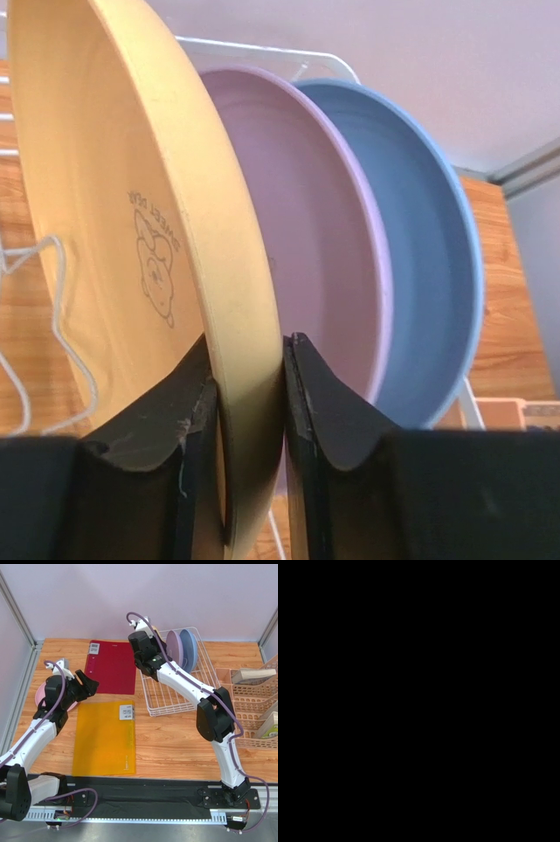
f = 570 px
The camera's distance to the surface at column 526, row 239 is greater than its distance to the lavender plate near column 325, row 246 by 454 millimetres.
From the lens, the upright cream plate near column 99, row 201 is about 215 millimetres away.
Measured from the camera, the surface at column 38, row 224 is 261 millimetres away.
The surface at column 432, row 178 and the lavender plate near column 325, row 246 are 64 millimetres apart.
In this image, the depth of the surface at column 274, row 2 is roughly 366 millimetres.
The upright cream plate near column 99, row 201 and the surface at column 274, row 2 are 224 millimetres apart.
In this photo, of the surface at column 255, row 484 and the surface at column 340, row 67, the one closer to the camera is the surface at column 255, row 484.
